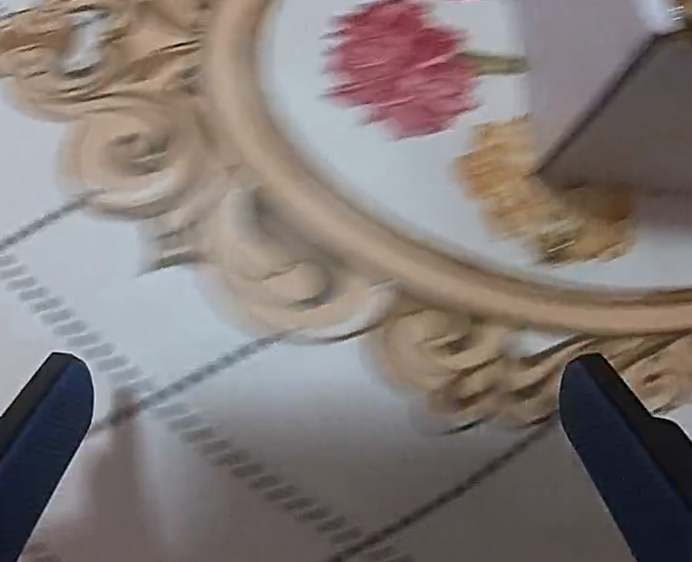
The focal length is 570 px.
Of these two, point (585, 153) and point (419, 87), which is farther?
point (419, 87)

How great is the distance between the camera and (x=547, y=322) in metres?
0.145

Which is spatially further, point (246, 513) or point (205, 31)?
point (205, 31)

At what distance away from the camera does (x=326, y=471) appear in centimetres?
13.5

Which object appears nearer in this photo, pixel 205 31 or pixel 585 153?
pixel 585 153

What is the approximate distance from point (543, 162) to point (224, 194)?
3.34 inches

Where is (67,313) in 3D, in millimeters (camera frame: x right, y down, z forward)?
(-72, 10, 137)

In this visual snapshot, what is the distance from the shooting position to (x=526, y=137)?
15.5 cm

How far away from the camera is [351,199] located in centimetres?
14.8

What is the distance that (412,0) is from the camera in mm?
162

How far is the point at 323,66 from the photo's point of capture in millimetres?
155

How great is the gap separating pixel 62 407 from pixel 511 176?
12.5 centimetres

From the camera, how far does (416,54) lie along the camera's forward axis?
15.8cm

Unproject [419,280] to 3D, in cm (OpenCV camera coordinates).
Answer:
(1.9, 0.0, 14.5)

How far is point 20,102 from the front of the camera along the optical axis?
0.147m

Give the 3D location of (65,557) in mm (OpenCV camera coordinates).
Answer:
(-71, 76, 124)

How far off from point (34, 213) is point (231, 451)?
0.273ft

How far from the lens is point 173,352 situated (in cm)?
13.7

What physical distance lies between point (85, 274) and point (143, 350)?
0.026 m

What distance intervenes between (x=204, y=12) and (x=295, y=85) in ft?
0.130

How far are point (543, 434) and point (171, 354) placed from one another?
9.6cm
